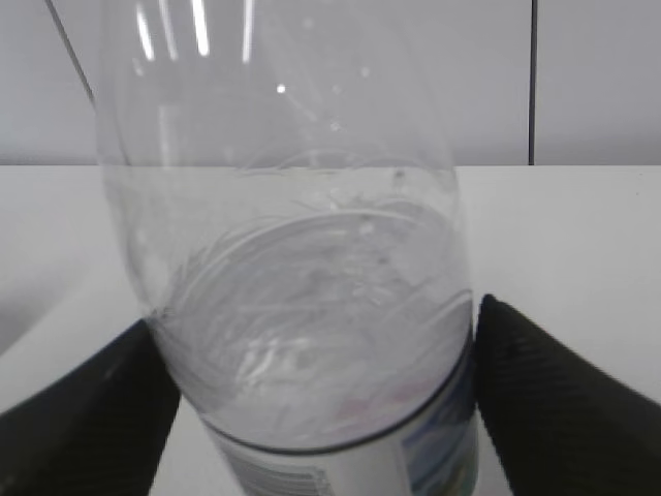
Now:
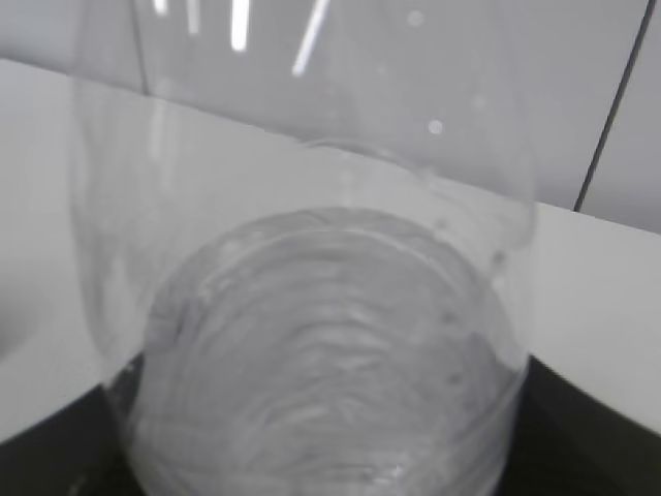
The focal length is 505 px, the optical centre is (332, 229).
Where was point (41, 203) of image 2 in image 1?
[58, 277]
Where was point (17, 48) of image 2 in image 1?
[5, 153]
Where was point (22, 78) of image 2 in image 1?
[16, 178]
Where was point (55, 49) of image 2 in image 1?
[40, 145]
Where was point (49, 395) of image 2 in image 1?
hidden
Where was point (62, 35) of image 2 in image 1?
[43, 131]
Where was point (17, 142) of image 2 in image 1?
[24, 233]
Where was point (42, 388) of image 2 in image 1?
hidden
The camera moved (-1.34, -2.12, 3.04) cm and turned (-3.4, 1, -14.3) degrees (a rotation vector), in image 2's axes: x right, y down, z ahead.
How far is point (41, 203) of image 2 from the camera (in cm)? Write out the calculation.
Match in image 1: (58, 277)
Lens distortion: small
Corrected for the turn = (58, 277) rotated by (3.4, -1, 14.3) degrees = (47, 177)
Shift in y = 177 - 203 = -26 px
Pixels from centre = 177 - 229 = -52 px
Depth = (focal length * move down - pixels from centre * move ahead) / shift = (505 * (-2.12) - (-52) * 3.04) / (-26) = (-1070.6 - (-158.08)) / (-26) = -912.52 / (-26) = 35.1 cm
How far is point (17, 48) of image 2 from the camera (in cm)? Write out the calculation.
Match in image 1: (5, 153)
Lens distortion: small
Corrected for the turn = (5, 153) rotated by (3.4, -1, 14.3) degrees = (21, 39)
Shift in y = 39 - 48 = -9 px, too small to triangulate
Depth by eye ~ 56.9 cm
